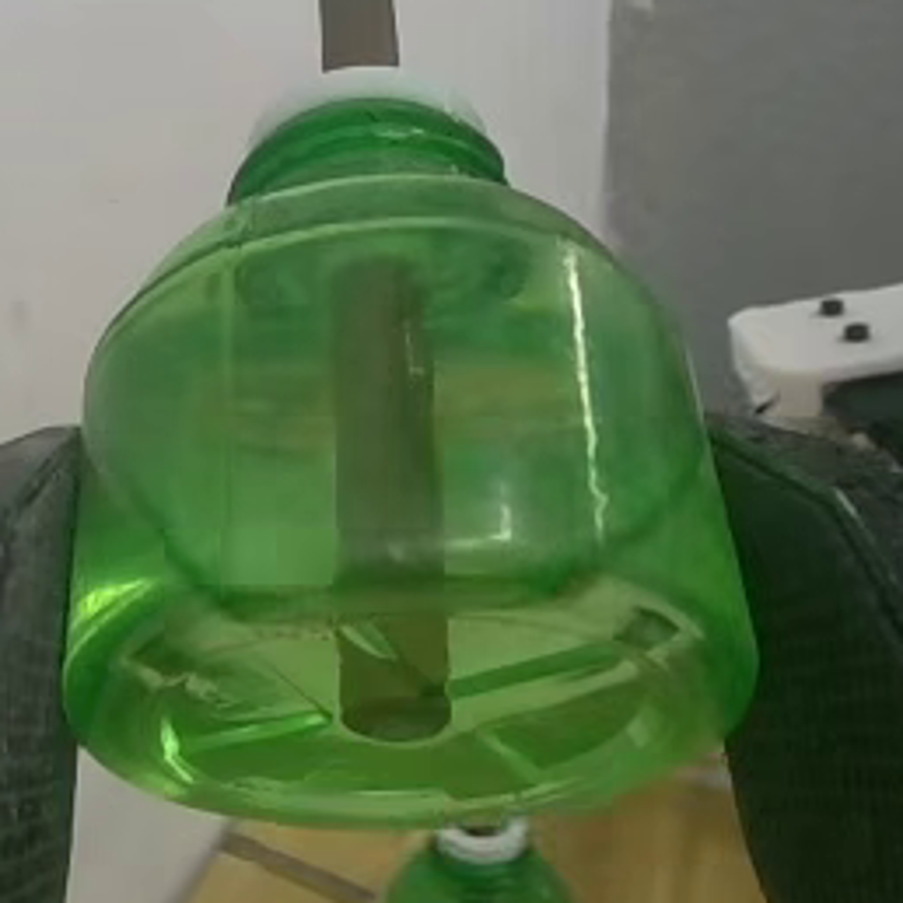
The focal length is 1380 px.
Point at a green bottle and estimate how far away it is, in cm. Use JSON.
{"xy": [404, 554], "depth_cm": 7.5}
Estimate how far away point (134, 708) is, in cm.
8.7
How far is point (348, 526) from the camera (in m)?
0.08
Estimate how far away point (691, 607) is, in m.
0.08
